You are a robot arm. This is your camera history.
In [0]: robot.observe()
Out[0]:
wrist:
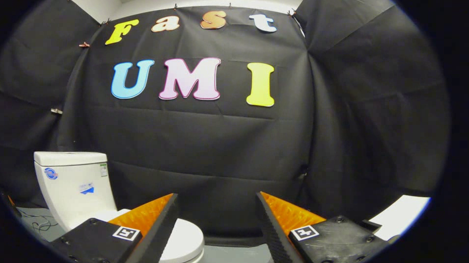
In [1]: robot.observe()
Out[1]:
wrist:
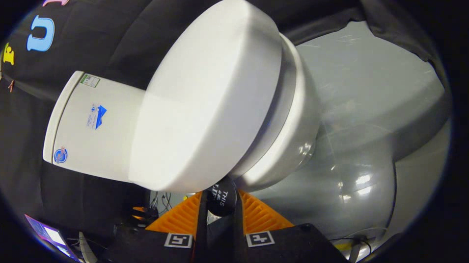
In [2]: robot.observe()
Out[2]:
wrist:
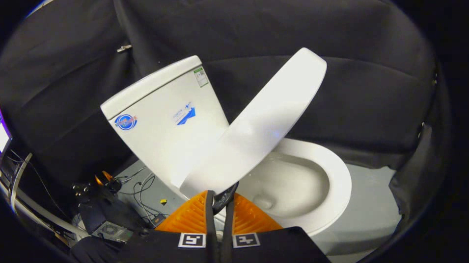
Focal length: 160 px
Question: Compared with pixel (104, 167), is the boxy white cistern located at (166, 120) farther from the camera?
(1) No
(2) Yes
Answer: 1

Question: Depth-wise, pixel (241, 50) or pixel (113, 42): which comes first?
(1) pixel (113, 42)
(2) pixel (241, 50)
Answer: 2

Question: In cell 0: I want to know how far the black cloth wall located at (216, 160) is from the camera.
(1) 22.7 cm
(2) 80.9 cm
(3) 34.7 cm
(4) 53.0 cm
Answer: 2

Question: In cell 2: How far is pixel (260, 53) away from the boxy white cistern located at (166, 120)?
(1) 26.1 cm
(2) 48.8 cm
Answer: 2

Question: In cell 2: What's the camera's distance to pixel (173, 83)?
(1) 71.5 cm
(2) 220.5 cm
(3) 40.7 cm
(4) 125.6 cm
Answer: 3

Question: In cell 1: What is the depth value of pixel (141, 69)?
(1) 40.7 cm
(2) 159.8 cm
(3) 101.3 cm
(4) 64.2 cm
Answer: 4

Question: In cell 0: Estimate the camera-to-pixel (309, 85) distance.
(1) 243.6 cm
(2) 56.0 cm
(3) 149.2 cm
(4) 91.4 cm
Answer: 4

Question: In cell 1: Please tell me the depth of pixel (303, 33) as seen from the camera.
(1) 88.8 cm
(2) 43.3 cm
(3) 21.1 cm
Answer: 2

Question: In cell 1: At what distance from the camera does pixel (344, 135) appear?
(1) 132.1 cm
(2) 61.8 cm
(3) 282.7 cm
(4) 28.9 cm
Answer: 4

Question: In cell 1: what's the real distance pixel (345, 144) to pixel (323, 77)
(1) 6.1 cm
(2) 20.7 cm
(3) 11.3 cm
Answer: 2

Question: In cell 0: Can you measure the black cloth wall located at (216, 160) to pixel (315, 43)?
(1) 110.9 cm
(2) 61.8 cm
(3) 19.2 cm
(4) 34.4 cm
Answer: 1

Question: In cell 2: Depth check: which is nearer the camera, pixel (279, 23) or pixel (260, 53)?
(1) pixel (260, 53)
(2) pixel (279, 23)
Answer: 2

